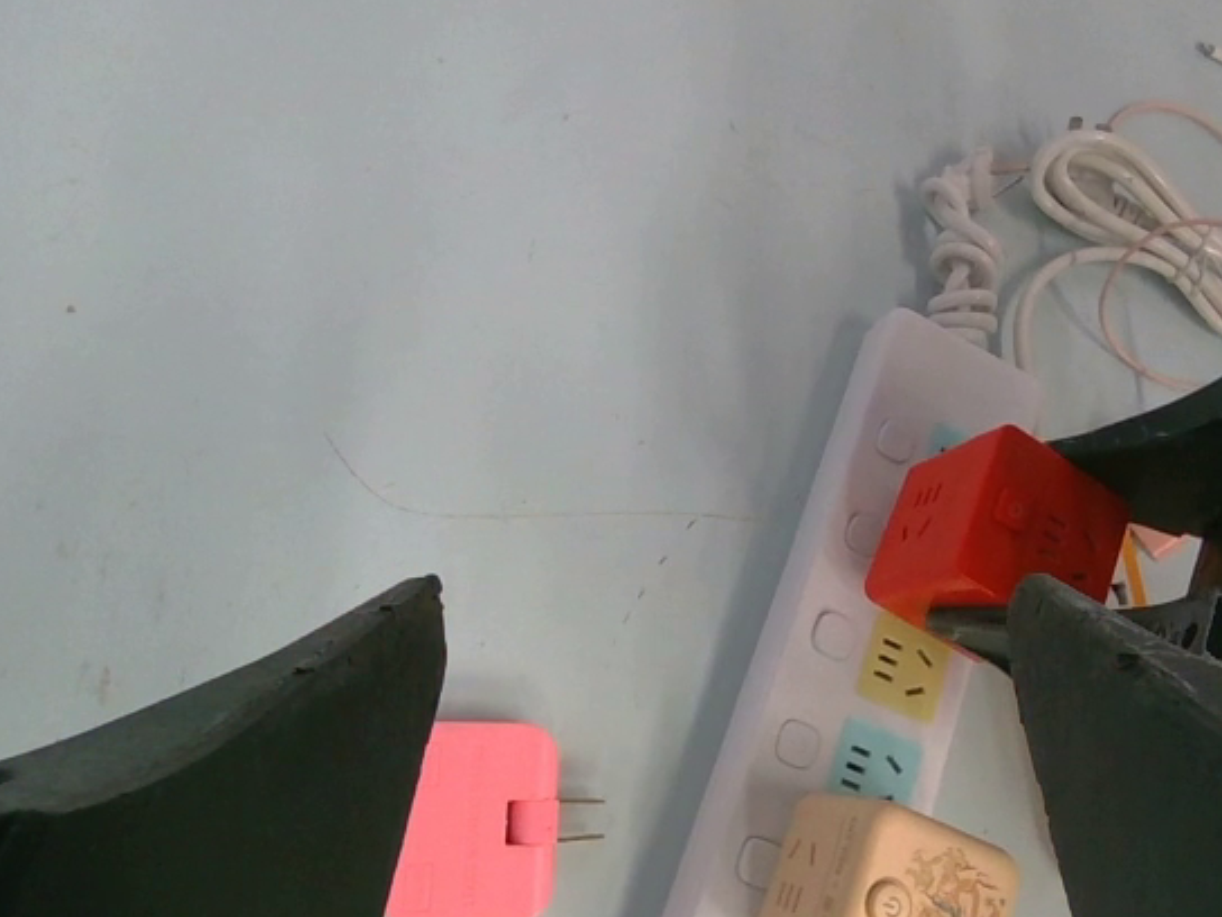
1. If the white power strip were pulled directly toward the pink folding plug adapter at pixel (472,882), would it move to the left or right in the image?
Left.
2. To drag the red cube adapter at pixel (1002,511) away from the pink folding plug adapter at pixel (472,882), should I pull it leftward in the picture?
No.
